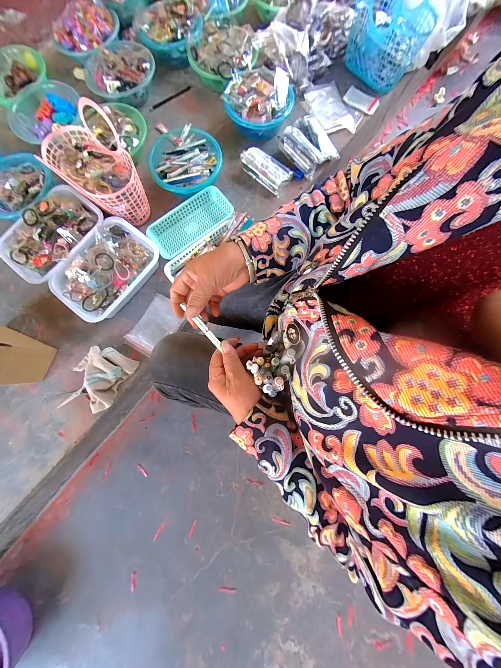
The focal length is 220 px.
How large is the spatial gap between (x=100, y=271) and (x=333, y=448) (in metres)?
0.710

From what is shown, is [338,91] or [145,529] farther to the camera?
[338,91]

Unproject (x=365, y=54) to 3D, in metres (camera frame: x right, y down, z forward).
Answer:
(0.393, -0.959, 0.763)

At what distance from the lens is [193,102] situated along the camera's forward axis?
2.763 feet

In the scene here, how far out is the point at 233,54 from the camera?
756 millimetres

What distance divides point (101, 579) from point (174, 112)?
1658 millimetres

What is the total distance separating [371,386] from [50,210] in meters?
0.926

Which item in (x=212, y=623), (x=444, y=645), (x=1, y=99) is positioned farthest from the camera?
(x=1, y=99)

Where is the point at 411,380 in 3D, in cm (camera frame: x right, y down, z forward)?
(8.8, 2.5, 12.1)

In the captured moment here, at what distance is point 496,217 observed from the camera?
11.9cm

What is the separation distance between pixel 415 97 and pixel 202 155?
1.167 metres

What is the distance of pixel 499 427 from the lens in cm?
9.9

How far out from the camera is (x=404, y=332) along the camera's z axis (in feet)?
0.542

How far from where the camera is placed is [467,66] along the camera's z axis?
3.603ft

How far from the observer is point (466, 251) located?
142 millimetres

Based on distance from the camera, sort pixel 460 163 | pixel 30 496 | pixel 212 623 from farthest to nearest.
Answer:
pixel 212 623 → pixel 30 496 → pixel 460 163

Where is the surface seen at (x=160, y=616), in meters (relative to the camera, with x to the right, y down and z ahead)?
(-0.277, 0.872, 0.687)

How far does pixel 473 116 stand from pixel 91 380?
783 mm

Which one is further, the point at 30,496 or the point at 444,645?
the point at 30,496

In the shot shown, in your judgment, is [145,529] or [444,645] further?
[145,529]

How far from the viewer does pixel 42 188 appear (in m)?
0.686

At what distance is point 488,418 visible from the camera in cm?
10.2

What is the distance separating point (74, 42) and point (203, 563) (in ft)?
6.172
